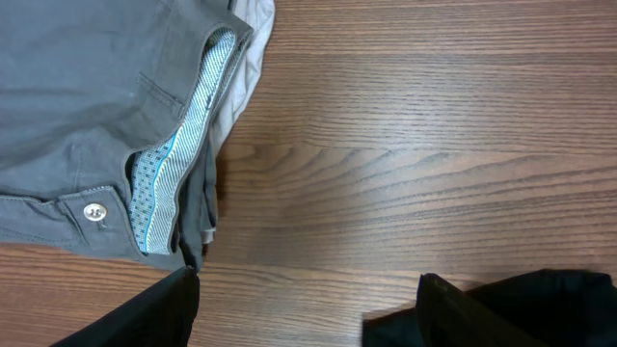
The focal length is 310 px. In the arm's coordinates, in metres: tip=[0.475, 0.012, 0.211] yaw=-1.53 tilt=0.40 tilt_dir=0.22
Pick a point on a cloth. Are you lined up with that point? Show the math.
Cloth: pixel (547, 307)
Going straight down, the gripper lands at: (325, 194)
Gap right in the picture ≈ 0.212 m
Gap up in the picture ≈ -0.102 m
Picture right, in the arm's axes = (cos(yaw), sin(yaw)) = (cos(-1.53), sin(-1.53)) = (0.041, -0.999)
Picture up, in the arm's axes = (-sin(yaw), cos(yaw)) = (0.999, 0.041)
Move = gap right × picture right + gap up × picture up = 0.212 × (0.041, -0.999) + (-0.102) × (0.999, 0.041) = (-0.093, -0.216) m
New position = tip + move = (0.475, 0.012) + (-0.093, -0.216) = (0.382, -0.204) m
Length of the move = √((-0.093)² + (-0.216)²) = 0.235 m
Lined up (within 0.02 m)? 0.235 ≥ 0.02, so no
